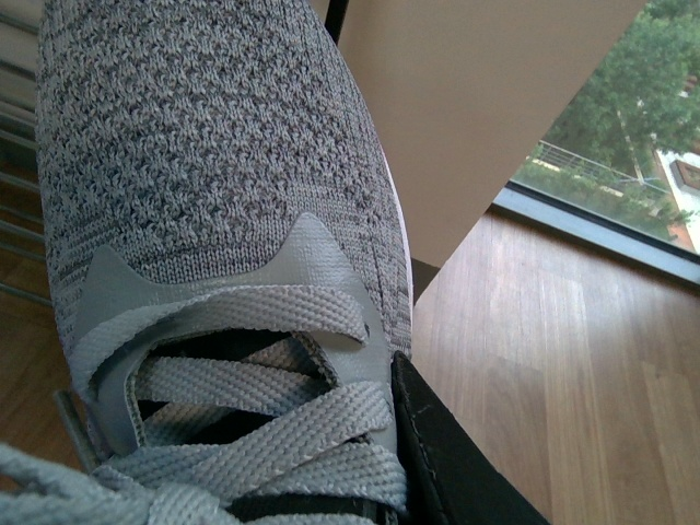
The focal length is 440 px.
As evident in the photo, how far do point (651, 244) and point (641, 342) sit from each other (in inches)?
13.88

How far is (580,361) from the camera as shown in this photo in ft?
2.679

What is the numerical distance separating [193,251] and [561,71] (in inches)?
12.42

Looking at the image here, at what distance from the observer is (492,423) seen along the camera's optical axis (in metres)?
0.683

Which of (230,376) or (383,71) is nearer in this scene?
(230,376)

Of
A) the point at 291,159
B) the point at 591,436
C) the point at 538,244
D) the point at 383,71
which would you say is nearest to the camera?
the point at 291,159

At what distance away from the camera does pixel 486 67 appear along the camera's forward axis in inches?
12.21

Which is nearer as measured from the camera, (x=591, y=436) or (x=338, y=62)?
(x=338, y=62)

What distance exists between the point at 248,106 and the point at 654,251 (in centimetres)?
129.1

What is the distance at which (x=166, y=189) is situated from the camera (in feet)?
0.258

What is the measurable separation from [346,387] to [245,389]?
17 mm

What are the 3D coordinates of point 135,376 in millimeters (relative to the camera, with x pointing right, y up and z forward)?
(-36, -18, 72)

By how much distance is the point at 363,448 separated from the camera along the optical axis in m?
0.066

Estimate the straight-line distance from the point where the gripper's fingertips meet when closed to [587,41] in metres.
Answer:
0.290

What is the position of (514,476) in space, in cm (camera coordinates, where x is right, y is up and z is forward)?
(24.5, -31.1, 64.4)

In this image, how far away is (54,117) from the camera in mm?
92

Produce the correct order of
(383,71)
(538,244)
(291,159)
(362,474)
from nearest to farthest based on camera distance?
(362,474) → (291,159) → (383,71) → (538,244)

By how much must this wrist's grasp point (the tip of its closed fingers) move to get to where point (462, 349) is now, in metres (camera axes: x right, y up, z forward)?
(0.186, -0.119, 0.654)

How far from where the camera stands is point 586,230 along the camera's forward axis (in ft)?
3.494

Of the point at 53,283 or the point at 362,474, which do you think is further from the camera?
the point at 53,283

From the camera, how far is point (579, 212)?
110.0 centimetres

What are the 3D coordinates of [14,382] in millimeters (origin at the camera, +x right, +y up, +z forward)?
(-441, -151, 567)

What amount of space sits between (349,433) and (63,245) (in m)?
0.067

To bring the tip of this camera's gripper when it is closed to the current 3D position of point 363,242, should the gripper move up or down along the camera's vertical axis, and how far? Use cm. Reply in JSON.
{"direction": "up", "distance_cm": 2.8}

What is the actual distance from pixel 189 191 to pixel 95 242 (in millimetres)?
21

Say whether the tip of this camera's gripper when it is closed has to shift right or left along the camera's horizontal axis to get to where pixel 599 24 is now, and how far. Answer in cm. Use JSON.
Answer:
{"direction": "right", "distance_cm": 15.1}

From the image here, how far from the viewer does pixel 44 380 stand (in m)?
0.580
